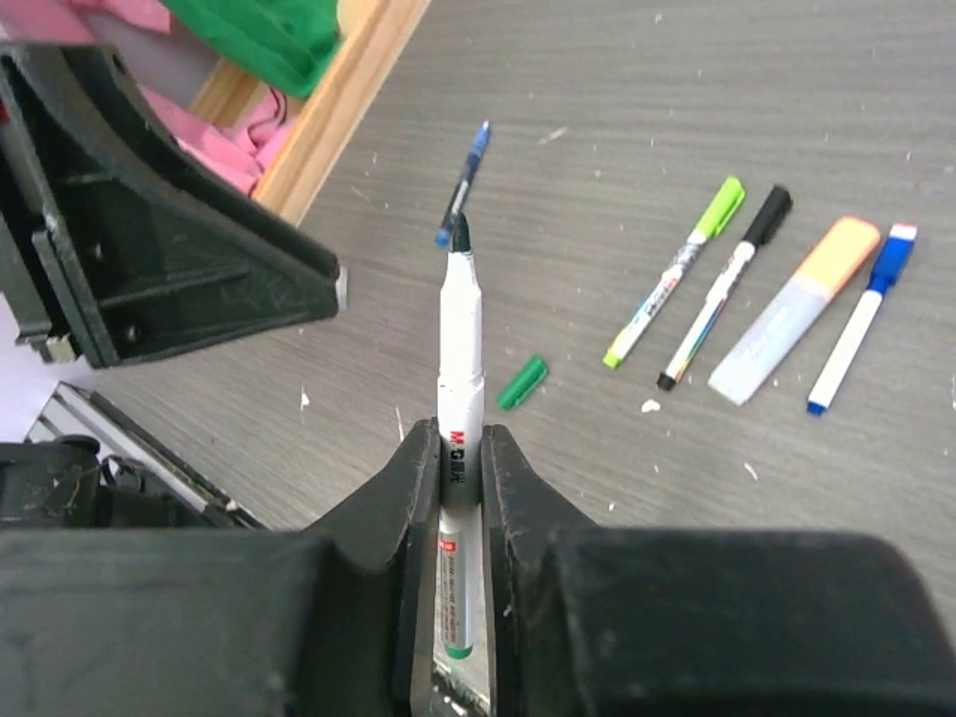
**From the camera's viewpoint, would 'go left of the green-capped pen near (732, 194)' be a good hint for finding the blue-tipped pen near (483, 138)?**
yes

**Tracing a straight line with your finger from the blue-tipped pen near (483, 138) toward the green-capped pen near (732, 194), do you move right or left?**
right

